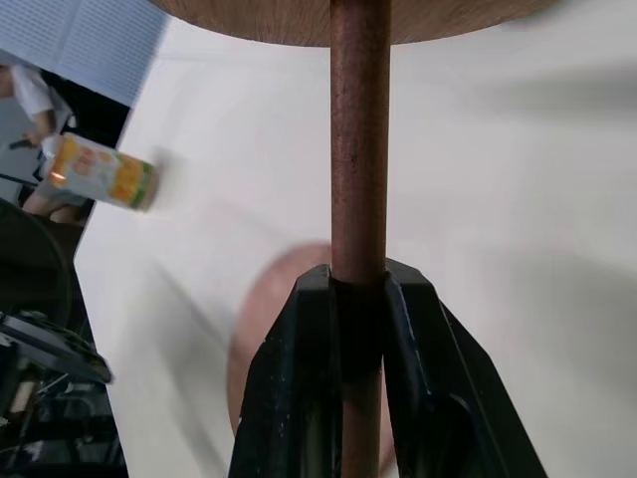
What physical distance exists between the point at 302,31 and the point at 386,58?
45 millimetres

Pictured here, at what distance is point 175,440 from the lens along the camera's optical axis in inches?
12.05

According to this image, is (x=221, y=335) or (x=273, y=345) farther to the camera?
(x=221, y=335)

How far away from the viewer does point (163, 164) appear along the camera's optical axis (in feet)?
1.527

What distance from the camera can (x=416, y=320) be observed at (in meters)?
0.069

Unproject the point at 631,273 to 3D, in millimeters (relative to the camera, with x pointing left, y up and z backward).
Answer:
(-111, -12, -136)

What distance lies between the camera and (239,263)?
0.992ft

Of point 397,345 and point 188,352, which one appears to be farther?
point 188,352

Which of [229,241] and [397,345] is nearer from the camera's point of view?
[397,345]

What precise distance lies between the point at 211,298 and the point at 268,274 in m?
0.085

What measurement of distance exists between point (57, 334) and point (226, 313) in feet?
0.376

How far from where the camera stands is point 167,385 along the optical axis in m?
0.333

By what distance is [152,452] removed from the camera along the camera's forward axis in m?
0.326

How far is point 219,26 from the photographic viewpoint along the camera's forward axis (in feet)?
0.348

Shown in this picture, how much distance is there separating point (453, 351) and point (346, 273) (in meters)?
0.026

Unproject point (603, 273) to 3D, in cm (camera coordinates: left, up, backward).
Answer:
(-10.6, -1.2, -14.1)

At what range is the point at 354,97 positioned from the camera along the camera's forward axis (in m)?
0.076
